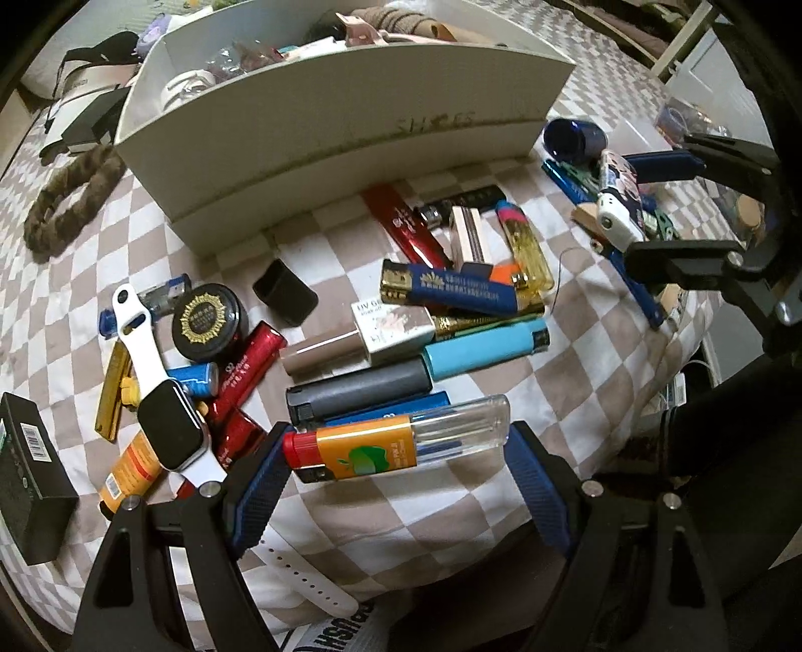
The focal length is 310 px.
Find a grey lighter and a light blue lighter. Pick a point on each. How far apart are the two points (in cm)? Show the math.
Grey lighter: pixel (359, 391), depth ≈ 14.8 cm
Light blue lighter: pixel (483, 348), depth ≈ 16.4 cm
Difference in the image plane ≈ 6.9 cm
Depth difference = 16.4 - 14.8 = 1.6 cm
Total distance = sqrt(difference in the image plane^2 + depth difference^2) = sqrt(6.9^2 + 1.6^2) = 7.1 cm
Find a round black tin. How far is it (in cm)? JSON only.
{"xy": [208, 321], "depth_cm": 13.9}
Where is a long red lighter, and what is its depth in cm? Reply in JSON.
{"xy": [406, 225], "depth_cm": 18.1}
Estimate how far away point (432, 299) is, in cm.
15.8
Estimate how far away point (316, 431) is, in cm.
10.1
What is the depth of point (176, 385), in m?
0.13
